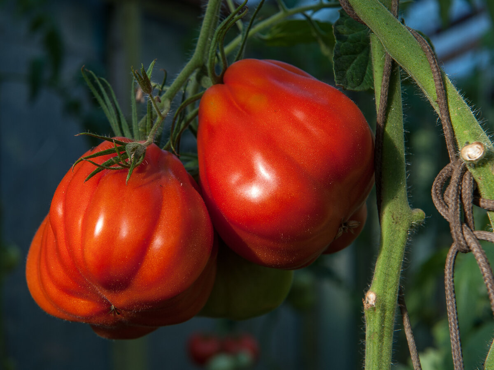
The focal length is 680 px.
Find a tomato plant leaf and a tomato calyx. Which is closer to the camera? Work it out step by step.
Tomato plant leaf: pixel (351, 54), depth ~ 36.4 cm
Tomato calyx: pixel (120, 158), depth ~ 31.5 cm
Comparison: 31.5 < 36.4
Closer: tomato calyx
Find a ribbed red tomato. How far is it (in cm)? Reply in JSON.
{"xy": [280, 161], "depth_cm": 32.2}
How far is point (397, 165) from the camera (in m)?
0.333
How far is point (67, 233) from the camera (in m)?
0.325
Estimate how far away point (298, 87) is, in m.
0.343
